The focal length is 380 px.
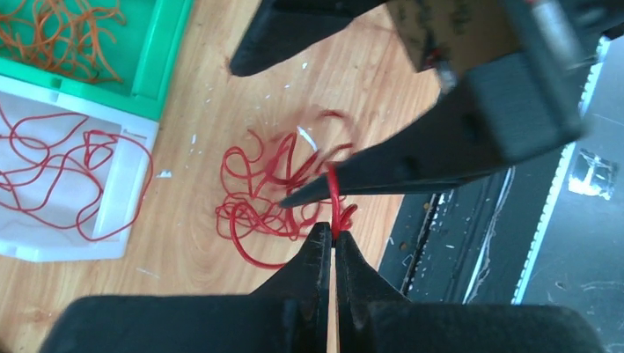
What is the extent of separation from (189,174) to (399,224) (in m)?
0.212

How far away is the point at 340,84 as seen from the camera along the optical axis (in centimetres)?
37.5

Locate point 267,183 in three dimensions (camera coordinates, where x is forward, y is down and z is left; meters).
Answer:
(0.371, 0.007, 0.042)

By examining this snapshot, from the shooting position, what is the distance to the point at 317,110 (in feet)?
1.225

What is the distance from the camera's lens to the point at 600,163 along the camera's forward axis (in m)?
0.404

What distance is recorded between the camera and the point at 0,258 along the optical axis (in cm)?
34.8

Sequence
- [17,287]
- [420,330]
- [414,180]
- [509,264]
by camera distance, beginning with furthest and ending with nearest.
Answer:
[509,264] → [17,287] → [414,180] → [420,330]

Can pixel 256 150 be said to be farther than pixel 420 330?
Yes

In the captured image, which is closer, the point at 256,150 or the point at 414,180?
the point at 414,180

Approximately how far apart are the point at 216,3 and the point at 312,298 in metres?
0.349

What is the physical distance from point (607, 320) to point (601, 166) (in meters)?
0.180

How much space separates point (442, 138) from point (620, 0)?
65mm

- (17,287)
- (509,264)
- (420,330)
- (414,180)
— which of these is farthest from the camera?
(509,264)

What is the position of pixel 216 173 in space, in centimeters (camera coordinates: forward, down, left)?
(36.5, -0.2, 9.0)

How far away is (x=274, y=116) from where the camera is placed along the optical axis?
0.369m

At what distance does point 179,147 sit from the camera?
36.1cm

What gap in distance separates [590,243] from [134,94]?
486 millimetres

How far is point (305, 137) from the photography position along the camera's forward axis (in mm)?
373

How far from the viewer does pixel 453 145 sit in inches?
3.57

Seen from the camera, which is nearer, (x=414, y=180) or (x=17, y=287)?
(x=414, y=180)

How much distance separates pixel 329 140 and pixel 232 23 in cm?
14.2

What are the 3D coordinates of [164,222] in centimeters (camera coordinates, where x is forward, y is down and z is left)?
(36.2, 4.3, 13.8)

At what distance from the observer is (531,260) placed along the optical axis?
1.308 feet
